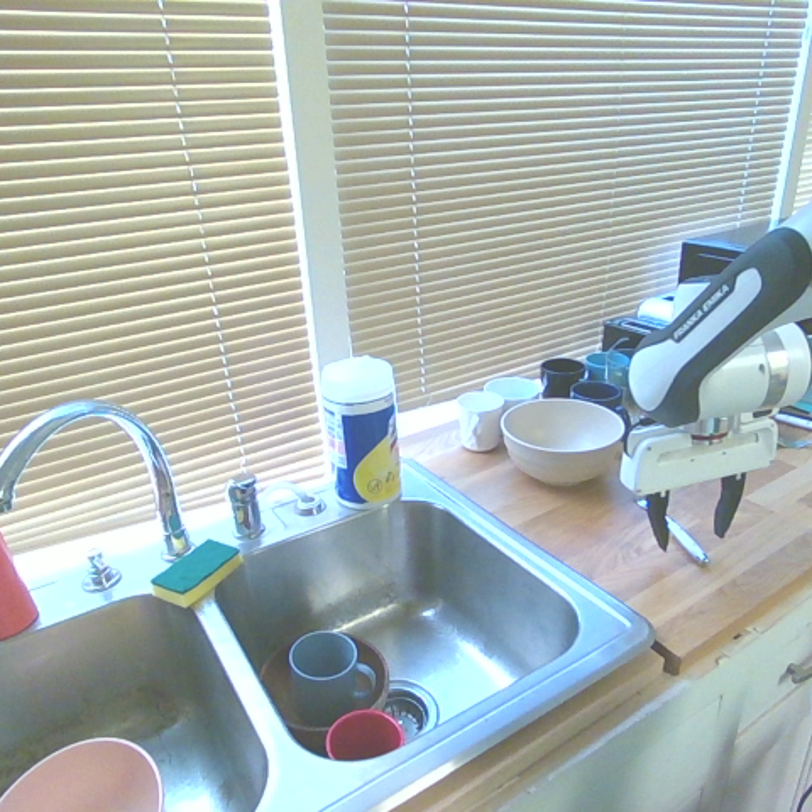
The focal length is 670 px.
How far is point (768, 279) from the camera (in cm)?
51.2
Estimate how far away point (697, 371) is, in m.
0.602
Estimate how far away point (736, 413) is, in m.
0.669
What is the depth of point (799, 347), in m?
0.647
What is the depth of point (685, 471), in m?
0.807
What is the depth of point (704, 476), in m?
0.815
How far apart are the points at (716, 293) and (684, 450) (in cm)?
28.7
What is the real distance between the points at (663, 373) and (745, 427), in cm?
22.6
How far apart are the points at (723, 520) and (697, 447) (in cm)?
13.1
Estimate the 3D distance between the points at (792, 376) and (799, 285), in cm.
18.2
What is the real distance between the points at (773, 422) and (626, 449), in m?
0.183
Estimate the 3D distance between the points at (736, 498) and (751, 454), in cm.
6.5
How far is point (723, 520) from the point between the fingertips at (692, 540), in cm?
4.6
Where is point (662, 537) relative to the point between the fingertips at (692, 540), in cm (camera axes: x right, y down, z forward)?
-5.1, -1.0, -2.7
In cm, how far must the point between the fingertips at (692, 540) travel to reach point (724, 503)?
6.3
